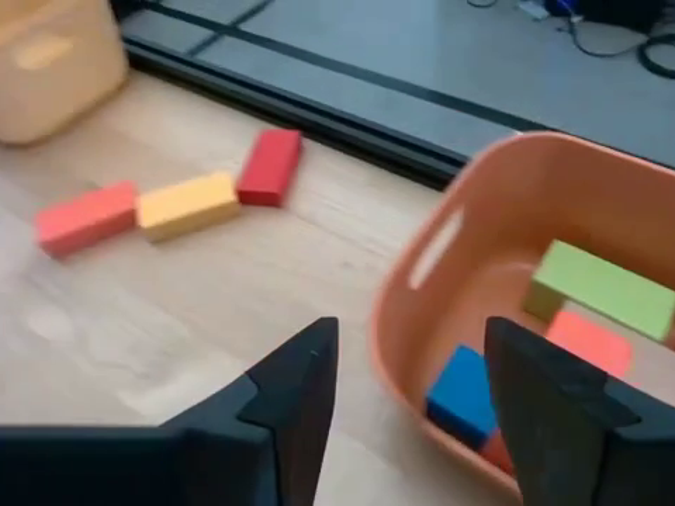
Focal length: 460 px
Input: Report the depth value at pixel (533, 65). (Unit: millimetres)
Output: 1728 millimetres
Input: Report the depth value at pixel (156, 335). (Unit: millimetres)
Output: 257 millimetres
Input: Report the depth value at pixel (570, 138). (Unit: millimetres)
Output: 201 millimetres
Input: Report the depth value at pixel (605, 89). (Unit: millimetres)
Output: 1598 millimetres
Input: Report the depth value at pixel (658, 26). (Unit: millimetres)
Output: 1791 millimetres
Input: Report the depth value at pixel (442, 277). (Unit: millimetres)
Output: 214 millimetres
